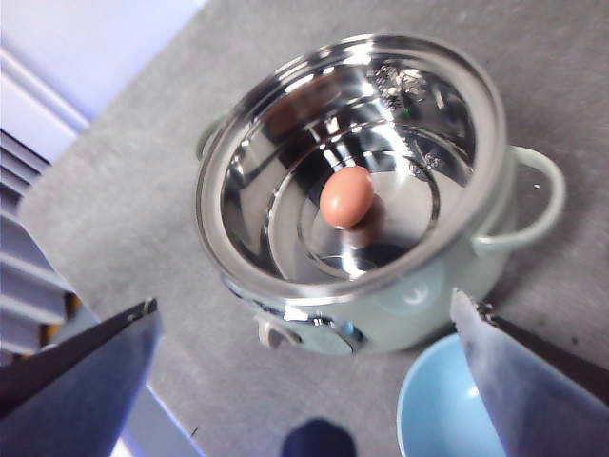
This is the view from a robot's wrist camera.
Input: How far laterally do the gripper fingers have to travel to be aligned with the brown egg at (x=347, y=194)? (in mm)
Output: 30 mm to the right
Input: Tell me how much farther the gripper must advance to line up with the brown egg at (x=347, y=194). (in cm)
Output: about 22.5 cm
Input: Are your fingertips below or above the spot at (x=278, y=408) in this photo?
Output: above
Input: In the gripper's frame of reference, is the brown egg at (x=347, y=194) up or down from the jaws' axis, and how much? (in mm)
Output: 31 mm down
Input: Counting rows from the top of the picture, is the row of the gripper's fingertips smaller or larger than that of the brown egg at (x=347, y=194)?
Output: larger
